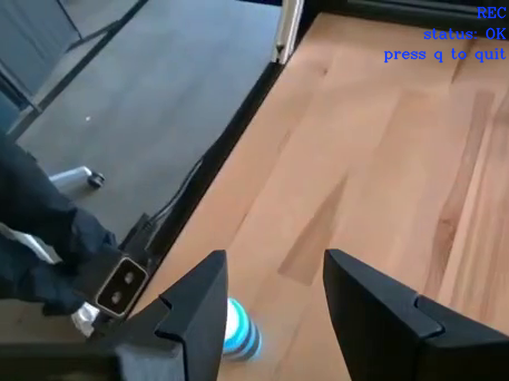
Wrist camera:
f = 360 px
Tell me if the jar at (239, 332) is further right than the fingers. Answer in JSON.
{"estimate": false}

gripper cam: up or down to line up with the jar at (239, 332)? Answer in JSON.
{"estimate": "down"}

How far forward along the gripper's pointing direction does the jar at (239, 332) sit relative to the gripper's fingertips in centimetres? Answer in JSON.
{"estimate_cm": 8.3}

